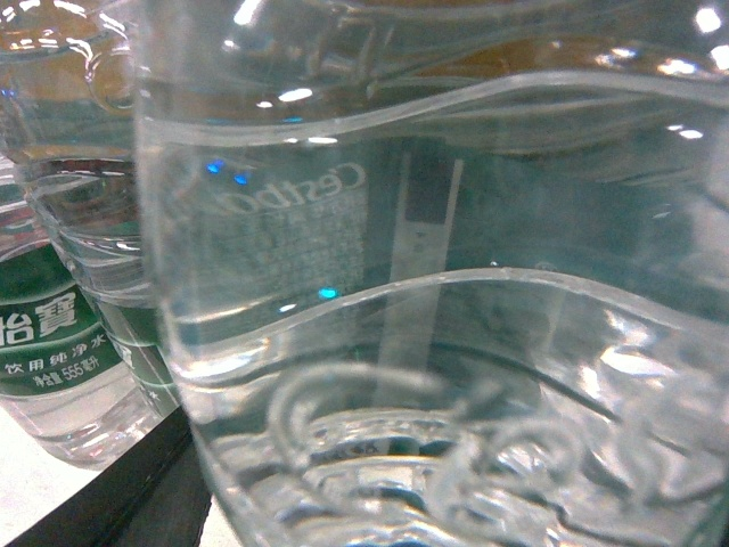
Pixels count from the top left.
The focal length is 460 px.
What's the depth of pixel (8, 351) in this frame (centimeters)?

About 13.9 cm.

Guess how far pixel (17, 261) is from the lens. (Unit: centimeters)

About 12.6 cm.

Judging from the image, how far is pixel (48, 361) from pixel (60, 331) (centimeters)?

About 1.2 cm.

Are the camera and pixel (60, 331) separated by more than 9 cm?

Yes.

